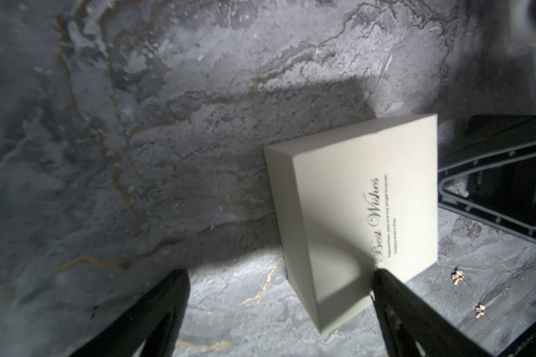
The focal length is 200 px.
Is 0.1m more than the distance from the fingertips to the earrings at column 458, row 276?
No

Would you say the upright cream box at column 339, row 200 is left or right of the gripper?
Right, no doubt.

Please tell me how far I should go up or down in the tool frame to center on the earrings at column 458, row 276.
You'd move 0.085m down.

